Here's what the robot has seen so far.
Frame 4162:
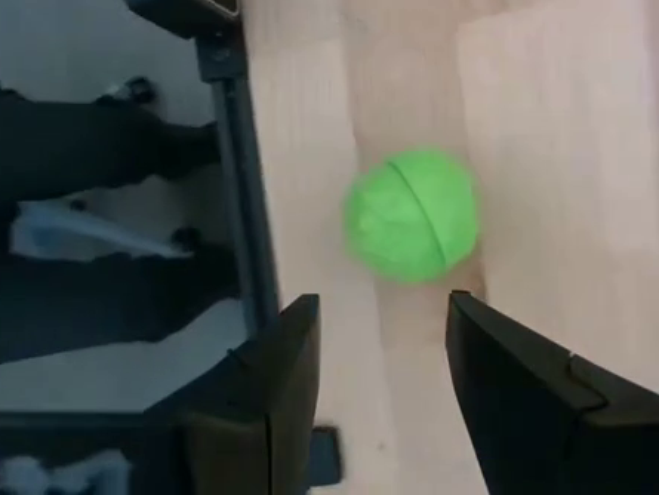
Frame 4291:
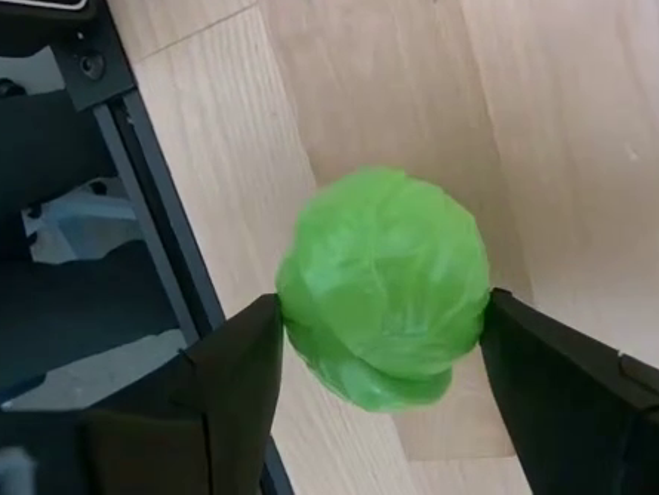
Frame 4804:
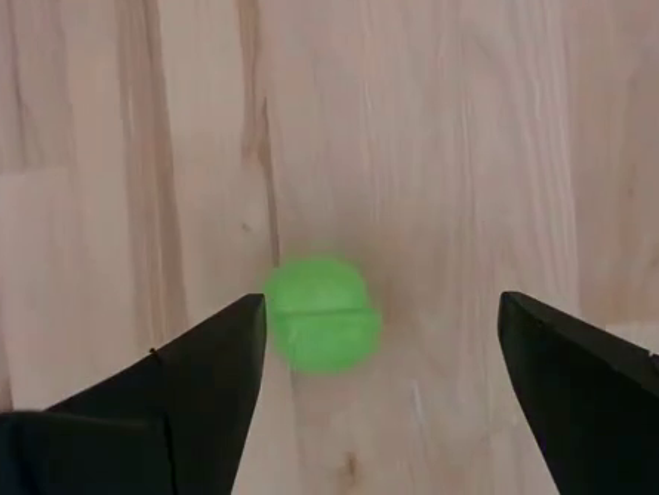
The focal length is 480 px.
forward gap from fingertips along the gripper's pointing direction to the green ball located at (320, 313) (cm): 7
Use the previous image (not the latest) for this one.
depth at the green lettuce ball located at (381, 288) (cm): 9
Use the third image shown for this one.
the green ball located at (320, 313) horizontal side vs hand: left
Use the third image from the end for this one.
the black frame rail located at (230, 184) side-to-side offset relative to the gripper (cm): left: 6
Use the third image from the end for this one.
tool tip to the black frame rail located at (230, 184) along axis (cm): 13
